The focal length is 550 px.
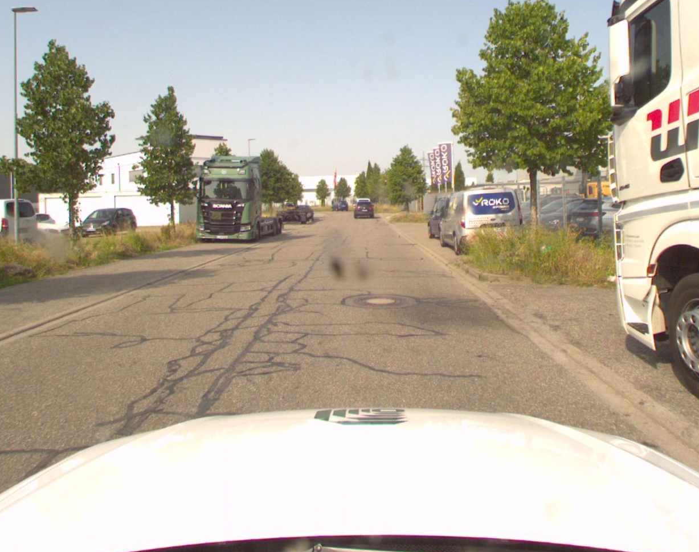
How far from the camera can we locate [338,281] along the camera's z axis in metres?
10.7

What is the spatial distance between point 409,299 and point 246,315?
2549 mm

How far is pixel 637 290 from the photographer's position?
15.5ft

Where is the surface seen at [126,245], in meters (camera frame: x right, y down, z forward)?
(-7.32, -1.03, 18.15)

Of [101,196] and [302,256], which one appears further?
[101,196]

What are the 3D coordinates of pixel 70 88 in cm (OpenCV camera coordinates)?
(-723, -478, 1379)

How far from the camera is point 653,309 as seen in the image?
4685 millimetres

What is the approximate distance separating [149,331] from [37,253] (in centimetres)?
858

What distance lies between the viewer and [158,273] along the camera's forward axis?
13.1 m

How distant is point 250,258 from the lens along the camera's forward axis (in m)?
16.6

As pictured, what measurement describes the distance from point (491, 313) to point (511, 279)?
101 inches

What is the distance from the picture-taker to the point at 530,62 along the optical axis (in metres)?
10.4

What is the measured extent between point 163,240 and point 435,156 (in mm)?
29600

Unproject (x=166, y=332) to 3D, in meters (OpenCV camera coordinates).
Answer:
(-2.24, 0.65, 6.92)

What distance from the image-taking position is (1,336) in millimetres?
7150

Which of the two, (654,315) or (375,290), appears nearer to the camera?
(654,315)

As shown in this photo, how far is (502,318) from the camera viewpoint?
7270 millimetres

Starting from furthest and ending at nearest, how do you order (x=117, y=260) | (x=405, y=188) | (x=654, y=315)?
(x=405, y=188)
(x=117, y=260)
(x=654, y=315)

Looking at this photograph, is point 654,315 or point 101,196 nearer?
point 654,315

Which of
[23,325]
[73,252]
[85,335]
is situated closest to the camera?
[85,335]

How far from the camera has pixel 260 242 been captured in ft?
79.8

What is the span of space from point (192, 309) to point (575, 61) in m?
7.43

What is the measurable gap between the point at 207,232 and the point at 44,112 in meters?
9.96
